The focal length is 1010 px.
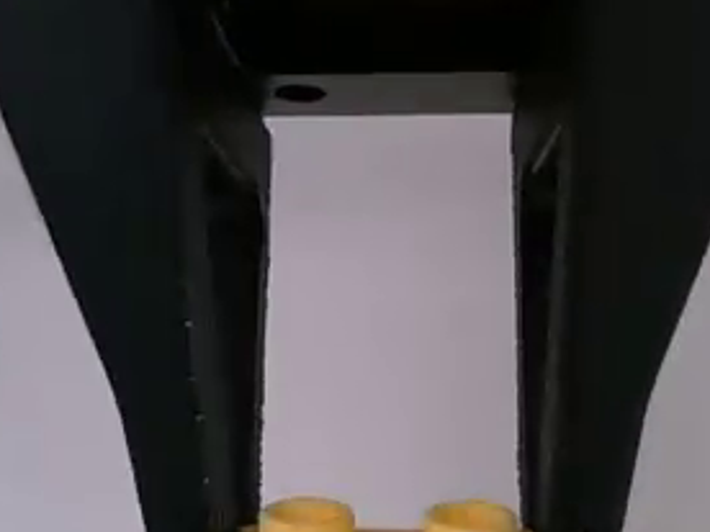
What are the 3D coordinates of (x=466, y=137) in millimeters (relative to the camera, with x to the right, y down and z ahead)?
(43, -50, 387)

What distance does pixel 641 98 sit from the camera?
0.090m

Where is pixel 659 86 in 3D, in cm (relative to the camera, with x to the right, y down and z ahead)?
(2.7, -1.6, 9.0)

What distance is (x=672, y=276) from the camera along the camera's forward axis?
9.4 cm

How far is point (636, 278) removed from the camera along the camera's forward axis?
94 mm

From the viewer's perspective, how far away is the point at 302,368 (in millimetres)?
343

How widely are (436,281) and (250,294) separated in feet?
0.741

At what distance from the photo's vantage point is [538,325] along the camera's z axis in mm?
127

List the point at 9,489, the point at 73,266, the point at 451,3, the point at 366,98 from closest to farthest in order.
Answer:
1. the point at 73,266
2. the point at 451,3
3. the point at 366,98
4. the point at 9,489

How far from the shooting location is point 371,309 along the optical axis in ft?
1.151

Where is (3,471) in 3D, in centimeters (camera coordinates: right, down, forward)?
(-11.8, 6.9, 34.3)

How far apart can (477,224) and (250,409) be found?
0.249 meters

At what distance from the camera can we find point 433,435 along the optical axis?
0.320 m

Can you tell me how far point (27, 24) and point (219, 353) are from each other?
0.129 ft

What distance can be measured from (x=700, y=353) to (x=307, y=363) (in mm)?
128

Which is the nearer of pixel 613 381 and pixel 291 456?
pixel 613 381

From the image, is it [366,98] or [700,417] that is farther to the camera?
[700,417]

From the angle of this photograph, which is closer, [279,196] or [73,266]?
[73,266]

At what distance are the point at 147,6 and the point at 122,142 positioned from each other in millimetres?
13

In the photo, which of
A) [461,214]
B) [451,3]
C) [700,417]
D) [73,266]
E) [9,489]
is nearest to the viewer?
[73,266]

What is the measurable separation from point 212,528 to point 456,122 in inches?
12.12

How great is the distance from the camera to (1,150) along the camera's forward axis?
43.4cm

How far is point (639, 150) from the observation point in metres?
0.091
